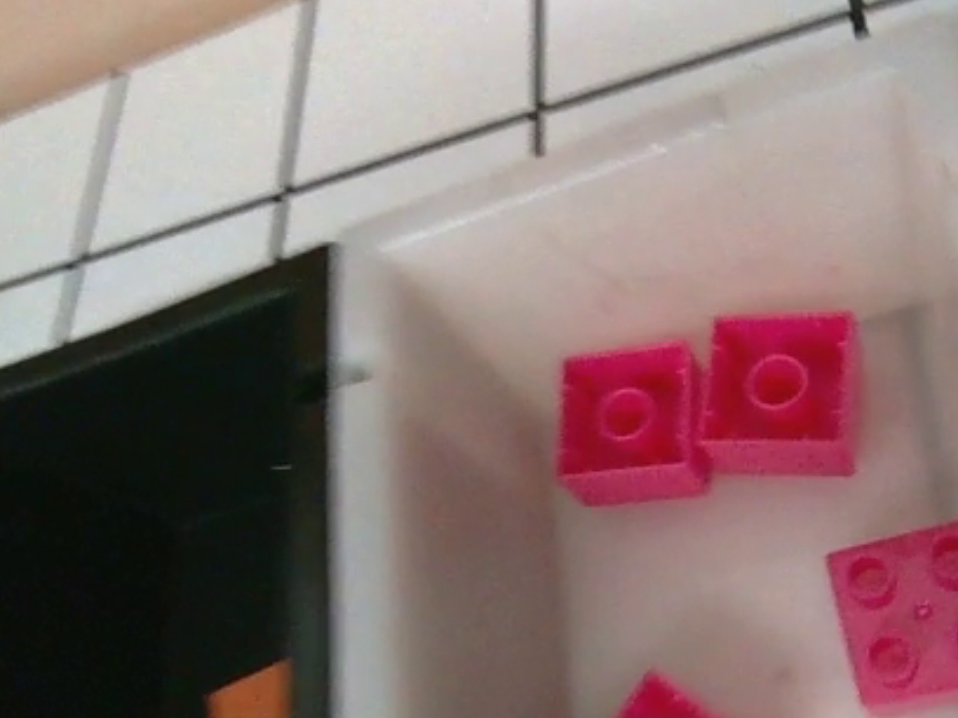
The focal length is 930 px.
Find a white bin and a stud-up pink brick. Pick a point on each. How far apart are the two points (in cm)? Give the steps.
White bin: at (832, 186), depth ≈ 17.7 cm
Stud-up pink brick: at (930, 627), depth ≈ 17.6 cm
Gap across the image ≈ 8.6 cm
Depth gap = 17.7 − 17.6 = 0.1 cm
Distance = √(gap across the image² + depth gap²) = √(8.6² + 0.1²) = 8.6 cm
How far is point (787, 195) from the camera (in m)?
0.179
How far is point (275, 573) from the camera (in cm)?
26.0
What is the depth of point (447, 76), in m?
0.316
